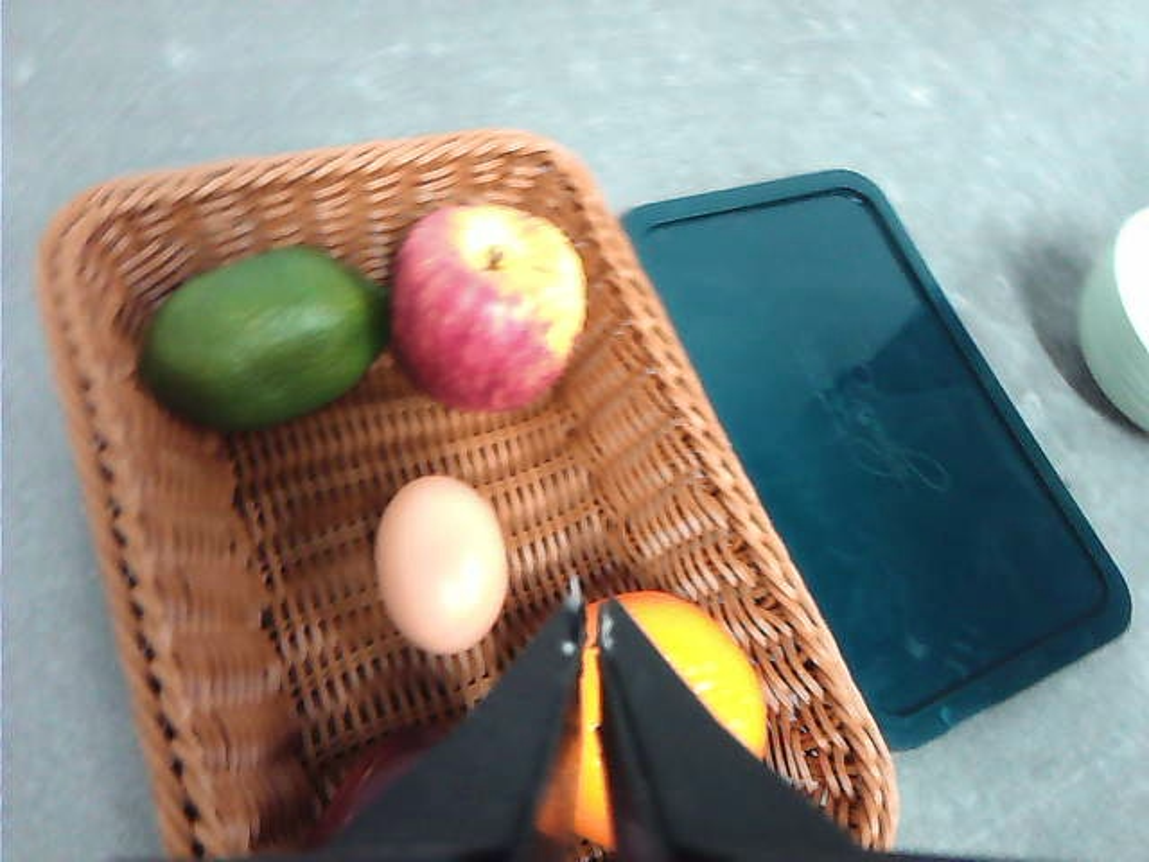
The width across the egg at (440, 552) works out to 0.042 m.
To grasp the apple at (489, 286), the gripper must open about 0.068 m.
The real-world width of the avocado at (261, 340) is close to 0.055 m.
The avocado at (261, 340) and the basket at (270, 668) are 0.108 m apart.
